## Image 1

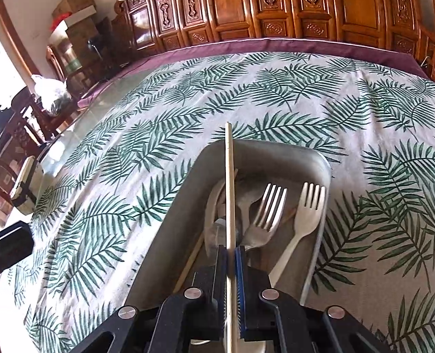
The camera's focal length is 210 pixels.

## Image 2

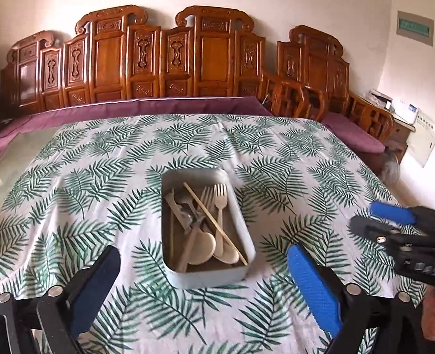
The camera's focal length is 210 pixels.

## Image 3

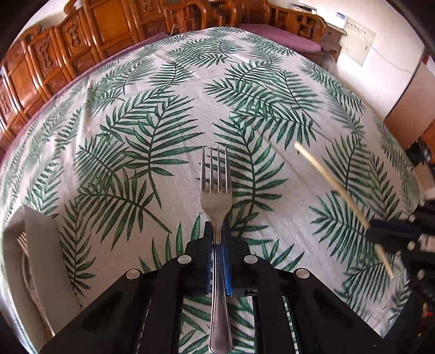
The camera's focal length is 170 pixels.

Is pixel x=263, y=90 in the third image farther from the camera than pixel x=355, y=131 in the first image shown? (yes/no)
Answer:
No.
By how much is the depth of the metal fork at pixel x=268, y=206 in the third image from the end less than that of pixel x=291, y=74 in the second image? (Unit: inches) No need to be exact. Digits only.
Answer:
46
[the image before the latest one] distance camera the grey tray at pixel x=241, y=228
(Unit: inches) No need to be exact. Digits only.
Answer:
12
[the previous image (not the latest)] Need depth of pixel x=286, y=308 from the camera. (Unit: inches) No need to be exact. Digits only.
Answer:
10
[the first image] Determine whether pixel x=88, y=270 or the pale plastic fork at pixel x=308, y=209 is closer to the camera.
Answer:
pale plastic fork at pixel x=308, y=209
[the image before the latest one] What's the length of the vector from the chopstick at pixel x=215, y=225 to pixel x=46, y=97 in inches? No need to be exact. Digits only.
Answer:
62
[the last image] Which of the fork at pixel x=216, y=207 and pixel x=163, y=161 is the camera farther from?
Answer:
pixel x=163, y=161
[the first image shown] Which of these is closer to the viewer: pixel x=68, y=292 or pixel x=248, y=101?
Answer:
pixel x=68, y=292
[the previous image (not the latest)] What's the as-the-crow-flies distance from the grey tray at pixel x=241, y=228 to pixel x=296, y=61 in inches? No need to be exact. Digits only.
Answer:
58
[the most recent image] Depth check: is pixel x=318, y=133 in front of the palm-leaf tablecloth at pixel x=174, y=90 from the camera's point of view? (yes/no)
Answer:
Yes.
